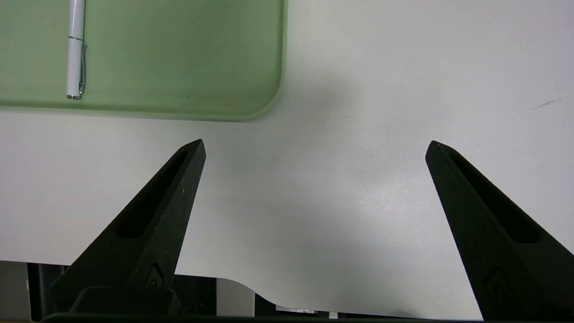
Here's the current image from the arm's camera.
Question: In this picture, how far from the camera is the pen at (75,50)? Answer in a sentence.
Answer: The camera is 23.1 centimeters from the pen at (75,50).

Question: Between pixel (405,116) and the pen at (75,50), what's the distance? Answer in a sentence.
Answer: It comes to 27.0 centimeters.

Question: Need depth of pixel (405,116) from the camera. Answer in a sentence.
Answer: I'd say 23.4 centimeters.

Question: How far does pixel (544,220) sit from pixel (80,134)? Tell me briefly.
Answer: Somewhere around 39.5 centimeters.

